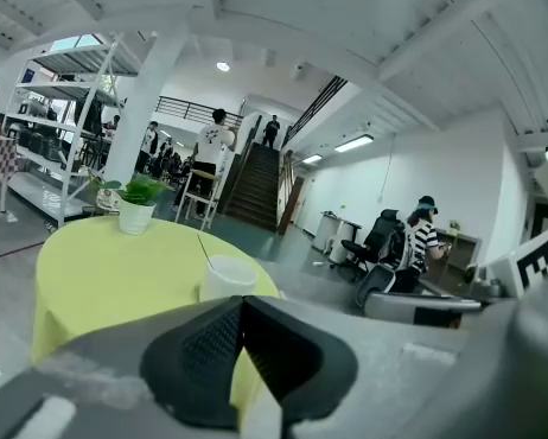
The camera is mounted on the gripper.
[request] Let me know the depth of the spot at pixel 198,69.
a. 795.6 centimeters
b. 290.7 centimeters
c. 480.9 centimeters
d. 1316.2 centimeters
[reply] c
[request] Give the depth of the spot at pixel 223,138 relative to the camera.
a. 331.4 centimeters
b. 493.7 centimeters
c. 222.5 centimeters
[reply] c
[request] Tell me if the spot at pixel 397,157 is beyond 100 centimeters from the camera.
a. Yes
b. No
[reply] a
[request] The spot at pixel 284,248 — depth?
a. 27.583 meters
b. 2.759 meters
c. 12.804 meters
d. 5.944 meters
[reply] b
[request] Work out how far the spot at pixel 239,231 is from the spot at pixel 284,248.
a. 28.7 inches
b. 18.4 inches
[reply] a
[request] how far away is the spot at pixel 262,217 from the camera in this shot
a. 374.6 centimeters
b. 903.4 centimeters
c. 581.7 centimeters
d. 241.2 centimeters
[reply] a
